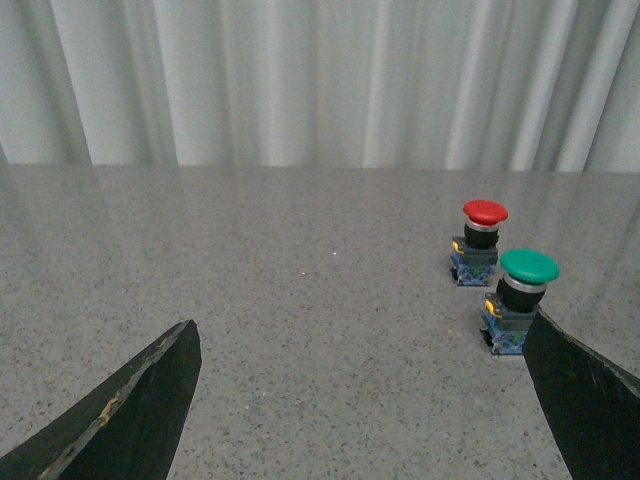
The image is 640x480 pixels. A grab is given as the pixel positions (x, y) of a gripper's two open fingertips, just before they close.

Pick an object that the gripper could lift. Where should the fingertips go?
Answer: [[476, 284], [564, 310]]

